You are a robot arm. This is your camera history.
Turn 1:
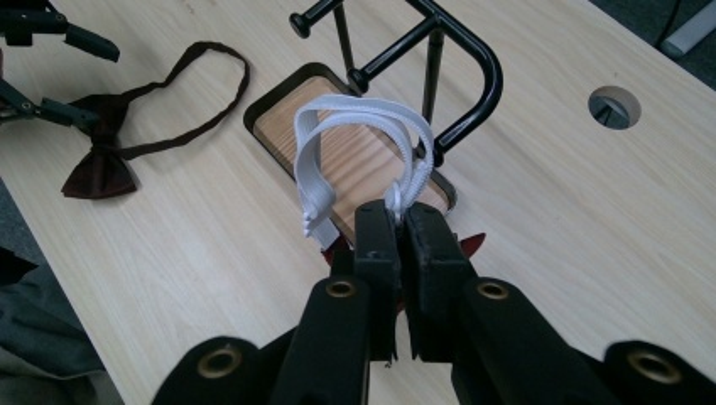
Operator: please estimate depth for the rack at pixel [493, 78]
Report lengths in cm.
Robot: roughly 15.7 centimetres
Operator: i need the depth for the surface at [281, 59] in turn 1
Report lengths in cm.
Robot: roughly 39.8 centimetres
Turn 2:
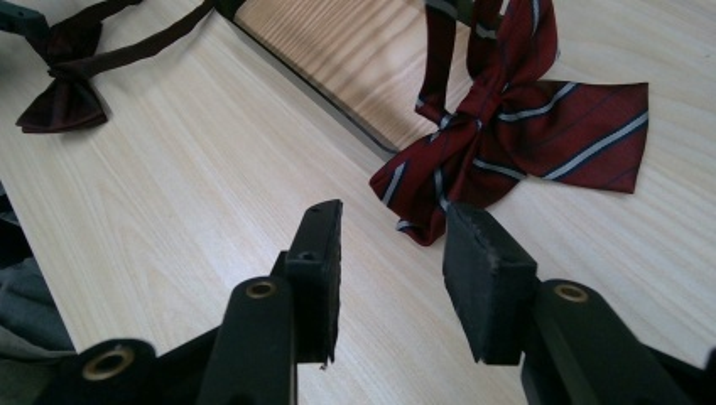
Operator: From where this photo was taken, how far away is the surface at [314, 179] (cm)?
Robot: roughly 23.3 centimetres
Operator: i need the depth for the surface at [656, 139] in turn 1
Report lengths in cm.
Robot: roughly 35.1 centimetres
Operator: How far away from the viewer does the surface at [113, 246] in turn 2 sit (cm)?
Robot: roughly 25.7 centimetres
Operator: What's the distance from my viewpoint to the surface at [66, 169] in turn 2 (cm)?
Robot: roughly 29.2 centimetres
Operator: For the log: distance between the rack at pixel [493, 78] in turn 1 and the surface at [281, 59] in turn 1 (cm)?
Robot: roughly 29.8 centimetres
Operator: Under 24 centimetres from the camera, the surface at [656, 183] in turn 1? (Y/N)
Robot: N
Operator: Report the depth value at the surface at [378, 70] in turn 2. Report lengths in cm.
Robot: roughly 23.2 centimetres
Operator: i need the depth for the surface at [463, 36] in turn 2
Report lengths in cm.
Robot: roughly 22.3 centimetres
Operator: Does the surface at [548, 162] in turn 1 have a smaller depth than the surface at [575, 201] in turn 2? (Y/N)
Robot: N
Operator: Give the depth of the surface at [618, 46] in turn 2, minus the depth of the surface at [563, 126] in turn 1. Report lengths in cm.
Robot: -14.9 centimetres
